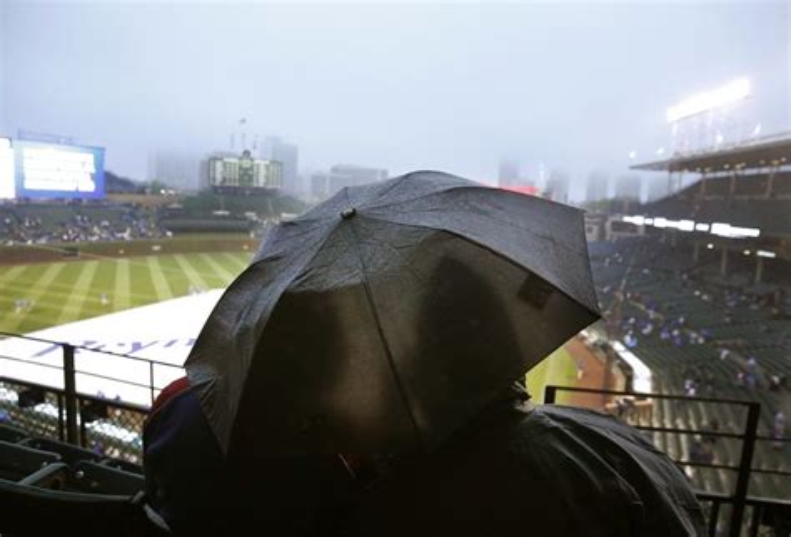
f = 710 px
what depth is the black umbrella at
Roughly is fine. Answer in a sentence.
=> That's 1.5 metres.
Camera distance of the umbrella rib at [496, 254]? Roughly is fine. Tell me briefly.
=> Maybe 1.5 metres.
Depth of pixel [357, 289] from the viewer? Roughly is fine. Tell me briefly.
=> Maybe 1.5 metres.
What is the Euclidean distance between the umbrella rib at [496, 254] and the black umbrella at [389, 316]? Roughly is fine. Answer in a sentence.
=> I'd say 0.3 metres.
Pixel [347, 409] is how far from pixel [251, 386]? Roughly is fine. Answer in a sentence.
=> I get 0.2 metres.
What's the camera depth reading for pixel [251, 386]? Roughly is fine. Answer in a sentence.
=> I'd say 1.5 metres.
